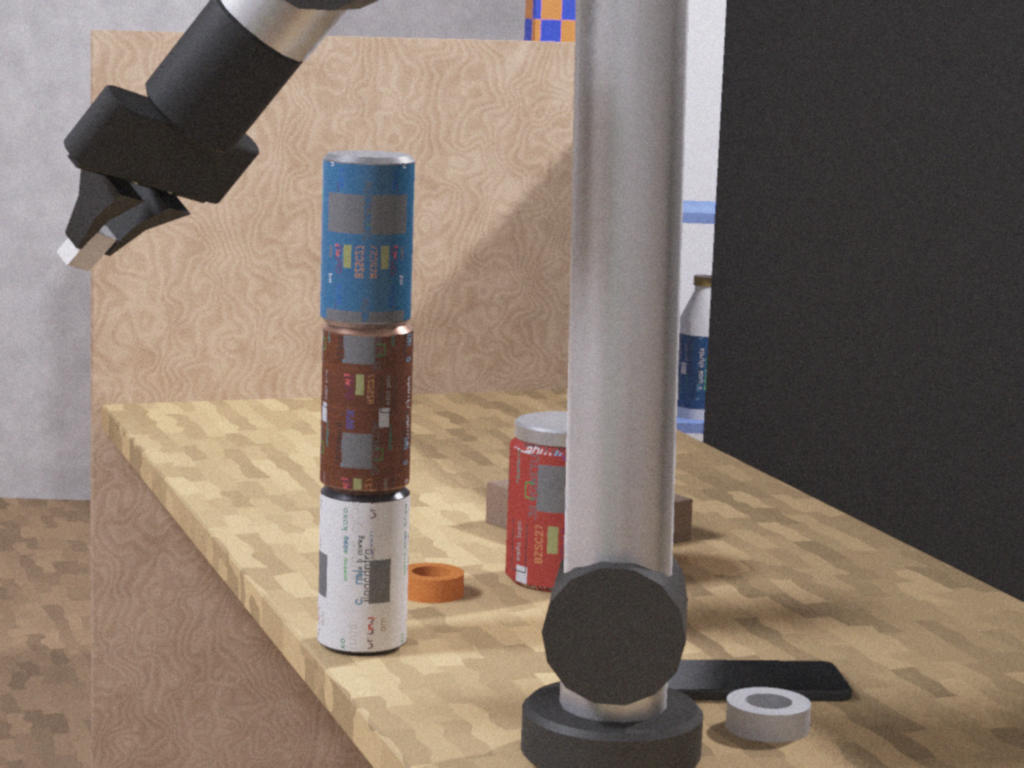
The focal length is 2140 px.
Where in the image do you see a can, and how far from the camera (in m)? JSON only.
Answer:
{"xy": [363, 572], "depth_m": 1.559}

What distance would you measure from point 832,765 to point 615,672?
0.554ft

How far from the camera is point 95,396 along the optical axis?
2442 millimetres

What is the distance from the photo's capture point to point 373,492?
5.082 feet

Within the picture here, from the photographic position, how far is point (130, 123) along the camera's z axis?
1276 mm

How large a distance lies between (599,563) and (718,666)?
26.1cm

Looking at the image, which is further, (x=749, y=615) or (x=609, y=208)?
(x=749, y=615)

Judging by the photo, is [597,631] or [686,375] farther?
[686,375]

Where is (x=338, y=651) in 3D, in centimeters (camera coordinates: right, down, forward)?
(-12.7, 19.6, 157.5)

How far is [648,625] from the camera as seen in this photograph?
52.06 inches

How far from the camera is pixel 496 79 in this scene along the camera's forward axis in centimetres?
253.5

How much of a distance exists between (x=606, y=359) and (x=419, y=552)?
0.594 meters

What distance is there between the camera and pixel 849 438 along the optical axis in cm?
237.9

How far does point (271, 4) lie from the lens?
1.271 m

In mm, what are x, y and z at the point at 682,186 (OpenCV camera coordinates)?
(105, -121, 1318)

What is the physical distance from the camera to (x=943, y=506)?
2.198m

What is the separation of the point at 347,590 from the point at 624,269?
39.2cm

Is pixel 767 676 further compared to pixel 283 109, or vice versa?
pixel 283 109
